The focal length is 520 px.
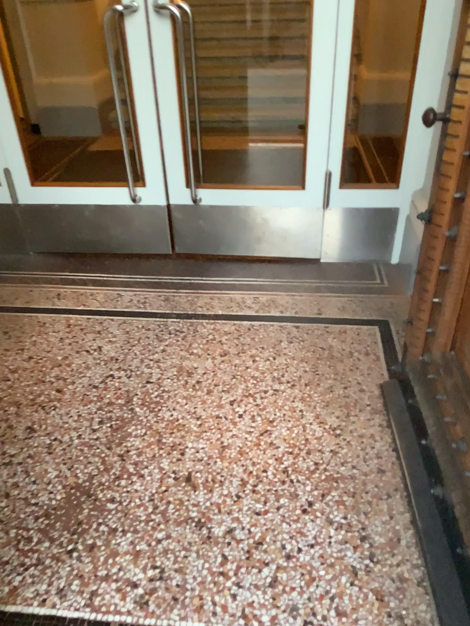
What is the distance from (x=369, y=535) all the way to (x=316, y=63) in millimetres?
1973

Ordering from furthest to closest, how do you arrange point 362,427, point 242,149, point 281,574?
point 242,149 > point 362,427 > point 281,574

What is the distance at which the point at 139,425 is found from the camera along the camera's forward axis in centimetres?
190

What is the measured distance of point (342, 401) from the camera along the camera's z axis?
197 centimetres

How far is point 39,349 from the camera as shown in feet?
7.53

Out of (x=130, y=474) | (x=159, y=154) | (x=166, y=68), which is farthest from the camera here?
(x=159, y=154)

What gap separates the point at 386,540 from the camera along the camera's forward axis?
148 cm

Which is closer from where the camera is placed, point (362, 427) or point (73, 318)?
point (362, 427)

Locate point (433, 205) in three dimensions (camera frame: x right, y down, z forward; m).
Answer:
(0.57, -0.29, 1.49)

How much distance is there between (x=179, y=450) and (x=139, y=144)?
5.26 feet

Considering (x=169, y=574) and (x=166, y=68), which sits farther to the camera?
(x=166, y=68)

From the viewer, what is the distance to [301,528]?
1.53m

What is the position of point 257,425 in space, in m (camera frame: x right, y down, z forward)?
(0.08, 0.43, 1.88)

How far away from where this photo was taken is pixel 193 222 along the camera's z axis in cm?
288

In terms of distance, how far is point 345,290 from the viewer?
2627 millimetres

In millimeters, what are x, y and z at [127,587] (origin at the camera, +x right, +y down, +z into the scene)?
(-290, 765, 1405)

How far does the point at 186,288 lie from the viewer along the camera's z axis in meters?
2.69

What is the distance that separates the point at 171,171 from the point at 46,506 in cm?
176

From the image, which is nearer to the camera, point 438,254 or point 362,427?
point 438,254

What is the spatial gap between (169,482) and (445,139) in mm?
1338

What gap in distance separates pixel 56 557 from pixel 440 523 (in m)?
1.09

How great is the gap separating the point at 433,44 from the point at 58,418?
7.40ft

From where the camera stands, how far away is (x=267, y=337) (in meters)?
2.32
